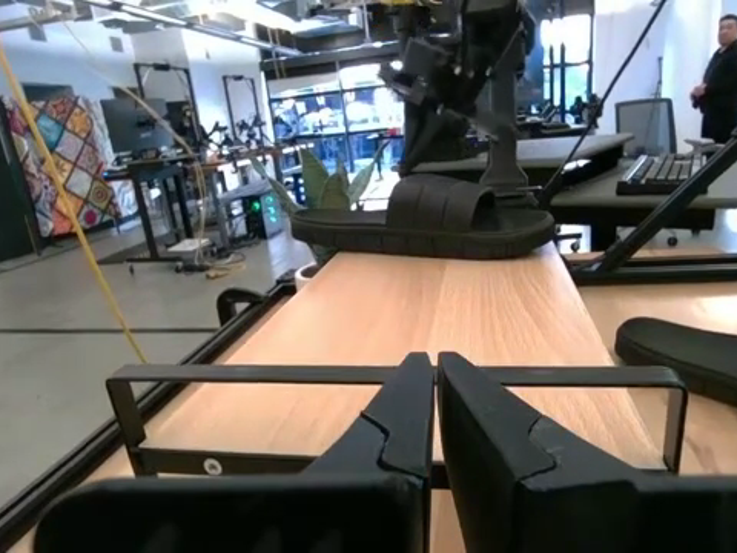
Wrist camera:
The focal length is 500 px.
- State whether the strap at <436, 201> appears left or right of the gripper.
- Right, as far as I can tell.
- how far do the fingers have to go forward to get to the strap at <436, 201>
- Looks like 0.321 m.
